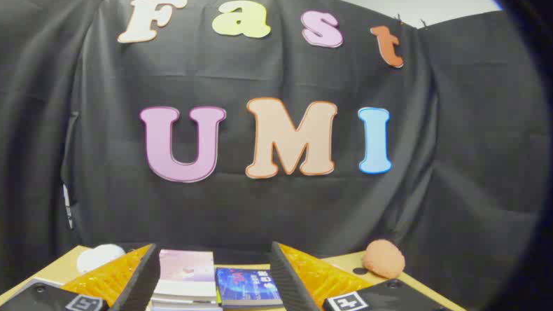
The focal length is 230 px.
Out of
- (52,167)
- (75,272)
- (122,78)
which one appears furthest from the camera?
(122,78)

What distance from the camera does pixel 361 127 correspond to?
937mm

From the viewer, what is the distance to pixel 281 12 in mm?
880

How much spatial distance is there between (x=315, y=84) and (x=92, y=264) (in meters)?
1.036

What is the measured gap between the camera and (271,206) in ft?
2.809

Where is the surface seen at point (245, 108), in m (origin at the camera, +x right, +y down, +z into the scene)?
(-0.110, -0.201, 0.828)

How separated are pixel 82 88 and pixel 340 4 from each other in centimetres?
134.3

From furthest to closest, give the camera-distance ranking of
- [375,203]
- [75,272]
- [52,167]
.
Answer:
[375,203]
[52,167]
[75,272]

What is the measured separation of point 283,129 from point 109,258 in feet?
2.492

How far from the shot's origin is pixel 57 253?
49.6 centimetres

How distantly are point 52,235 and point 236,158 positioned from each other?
32.18 inches

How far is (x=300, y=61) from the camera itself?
0.883 m

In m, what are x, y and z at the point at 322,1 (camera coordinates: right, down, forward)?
(0.305, -0.917, 0.933)

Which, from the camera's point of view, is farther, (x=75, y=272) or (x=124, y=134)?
(x=124, y=134)

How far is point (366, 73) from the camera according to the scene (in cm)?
95.3

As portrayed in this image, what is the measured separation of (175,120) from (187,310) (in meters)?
0.706

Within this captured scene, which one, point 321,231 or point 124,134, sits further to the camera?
point 321,231

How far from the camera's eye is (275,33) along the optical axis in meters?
0.867

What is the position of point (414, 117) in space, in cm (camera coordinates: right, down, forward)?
(68.3, -20.6, 95.9)

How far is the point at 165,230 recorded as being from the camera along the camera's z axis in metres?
0.763

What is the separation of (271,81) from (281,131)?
225 millimetres

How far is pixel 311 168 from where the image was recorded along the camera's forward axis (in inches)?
34.87

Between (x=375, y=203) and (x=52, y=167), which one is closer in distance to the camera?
(x=52, y=167)
